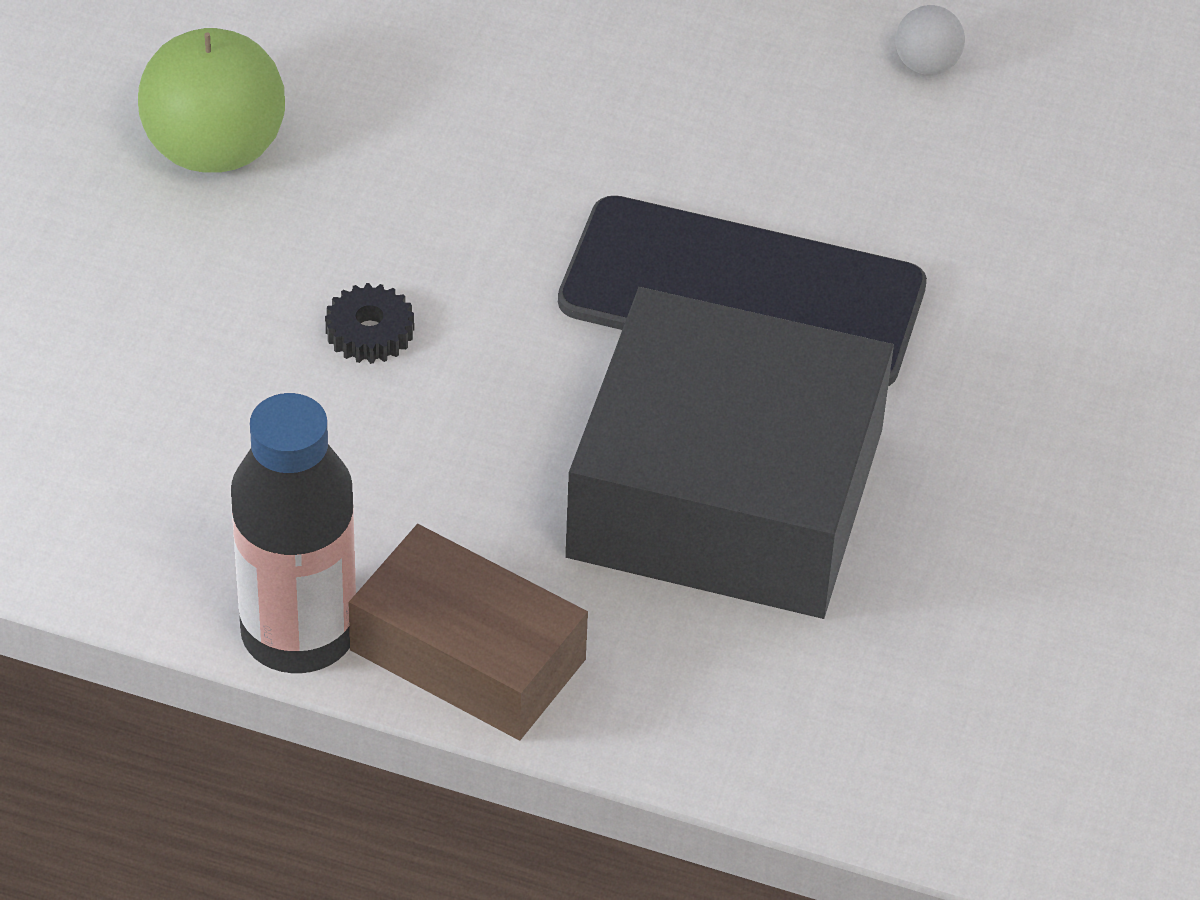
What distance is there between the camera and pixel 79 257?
166.6cm

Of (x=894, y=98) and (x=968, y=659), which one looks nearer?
(x=968, y=659)

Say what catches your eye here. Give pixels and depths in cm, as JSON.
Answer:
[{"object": "gear", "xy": [369, 309], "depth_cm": 164.1}, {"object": "block", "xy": [468, 631], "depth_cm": 149.4}]

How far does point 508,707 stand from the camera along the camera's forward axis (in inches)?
58.54

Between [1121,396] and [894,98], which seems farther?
[894,98]

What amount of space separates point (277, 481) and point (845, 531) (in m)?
0.253

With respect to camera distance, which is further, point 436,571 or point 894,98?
point 894,98

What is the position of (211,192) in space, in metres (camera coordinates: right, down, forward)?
(-0.178, -0.118, 1.695)

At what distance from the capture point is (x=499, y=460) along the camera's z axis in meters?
1.596

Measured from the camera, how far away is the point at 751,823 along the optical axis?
147.6 centimetres

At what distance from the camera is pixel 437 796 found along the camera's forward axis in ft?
8.360

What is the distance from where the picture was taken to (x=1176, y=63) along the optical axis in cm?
177.2

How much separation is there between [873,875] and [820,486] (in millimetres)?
163

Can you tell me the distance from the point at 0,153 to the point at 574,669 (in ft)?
1.300

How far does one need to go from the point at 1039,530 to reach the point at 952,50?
275 millimetres

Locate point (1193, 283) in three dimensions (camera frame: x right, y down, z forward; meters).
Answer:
(0.268, -0.075, 1.677)

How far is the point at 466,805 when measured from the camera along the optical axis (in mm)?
2544

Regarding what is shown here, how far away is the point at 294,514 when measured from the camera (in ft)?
4.744
